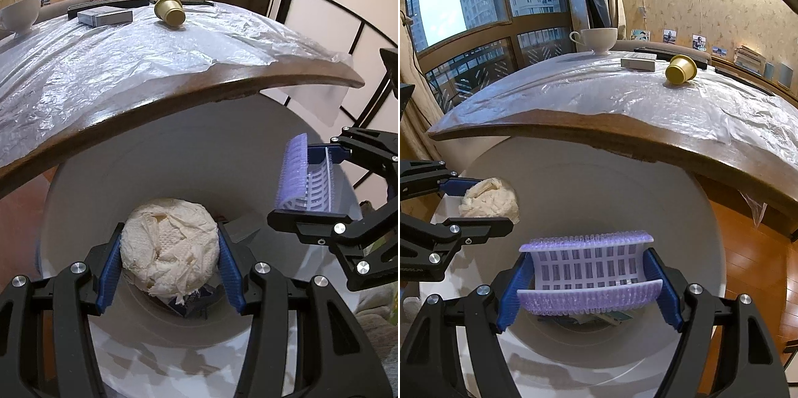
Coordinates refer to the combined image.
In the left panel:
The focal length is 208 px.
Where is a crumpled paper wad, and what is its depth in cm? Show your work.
Pixel: (169, 246)
Edge pixels: (121, 238), (218, 259)
Size in pixels = sqrt((218 - 121)**2 + (259 - 238)**2) = 99 px
Actual size ~ 4.9 cm
Depth = focal length * actual size / size in pixels = 208 * 4.9 / 99 = 10.3 cm
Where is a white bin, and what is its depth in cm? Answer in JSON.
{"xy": [90, 202], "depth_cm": 12.9}
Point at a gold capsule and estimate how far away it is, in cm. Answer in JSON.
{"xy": [170, 10], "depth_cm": 17.6}
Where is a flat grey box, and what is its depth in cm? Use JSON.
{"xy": [105, 15], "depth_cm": 18.2}
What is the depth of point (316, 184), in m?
0.122
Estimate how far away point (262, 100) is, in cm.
18.0
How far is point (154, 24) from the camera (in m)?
0.194
